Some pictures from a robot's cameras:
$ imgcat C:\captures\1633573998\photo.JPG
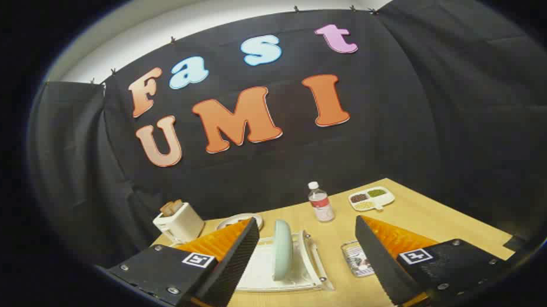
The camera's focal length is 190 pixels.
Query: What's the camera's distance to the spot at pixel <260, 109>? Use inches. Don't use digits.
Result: Thirty inches.
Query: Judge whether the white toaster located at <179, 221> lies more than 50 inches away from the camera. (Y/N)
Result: N.
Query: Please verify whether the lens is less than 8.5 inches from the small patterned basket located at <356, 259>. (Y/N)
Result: N.
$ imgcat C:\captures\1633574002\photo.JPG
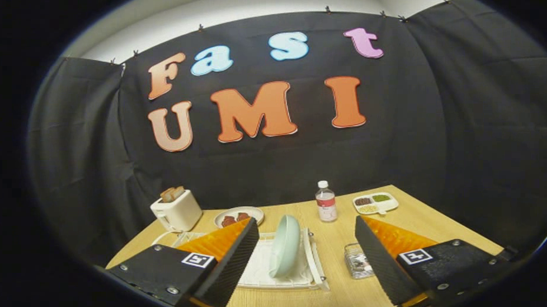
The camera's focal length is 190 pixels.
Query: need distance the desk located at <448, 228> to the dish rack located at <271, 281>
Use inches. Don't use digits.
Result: Nineteen inches.
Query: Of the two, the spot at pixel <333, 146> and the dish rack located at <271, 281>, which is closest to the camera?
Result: The dish rack located at <271, 281>.
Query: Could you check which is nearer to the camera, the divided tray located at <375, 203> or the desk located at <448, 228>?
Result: The desk.
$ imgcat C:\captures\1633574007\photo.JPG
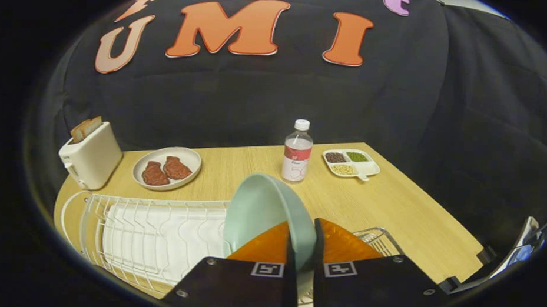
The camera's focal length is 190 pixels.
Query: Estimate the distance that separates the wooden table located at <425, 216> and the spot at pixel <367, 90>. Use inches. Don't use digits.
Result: Twenty inches.
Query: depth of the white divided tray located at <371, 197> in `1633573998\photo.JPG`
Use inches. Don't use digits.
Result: Twenty-four inches.
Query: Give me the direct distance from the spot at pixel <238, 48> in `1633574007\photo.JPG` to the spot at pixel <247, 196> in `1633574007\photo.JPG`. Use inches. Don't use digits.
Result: Twenty inches.
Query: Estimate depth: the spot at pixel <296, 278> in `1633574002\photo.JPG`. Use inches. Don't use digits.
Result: Thirteen inches.
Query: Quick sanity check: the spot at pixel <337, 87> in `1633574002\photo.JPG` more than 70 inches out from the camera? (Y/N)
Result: N.
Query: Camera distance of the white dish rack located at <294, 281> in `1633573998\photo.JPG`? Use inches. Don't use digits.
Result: Thirteen inches.
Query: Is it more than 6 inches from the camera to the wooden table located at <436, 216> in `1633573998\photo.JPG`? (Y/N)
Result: Y.
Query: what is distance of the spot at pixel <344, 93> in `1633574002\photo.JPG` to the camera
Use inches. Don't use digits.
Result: Twenty-eight inches.
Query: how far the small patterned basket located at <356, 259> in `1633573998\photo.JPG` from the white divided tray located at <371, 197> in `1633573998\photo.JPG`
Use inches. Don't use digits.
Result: Thirteen inches.
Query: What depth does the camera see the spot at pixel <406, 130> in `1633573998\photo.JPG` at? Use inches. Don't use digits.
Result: Twenty-eight inches.
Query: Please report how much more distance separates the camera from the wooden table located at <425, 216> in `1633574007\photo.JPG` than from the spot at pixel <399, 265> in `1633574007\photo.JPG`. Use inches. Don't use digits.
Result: Eleven inches.
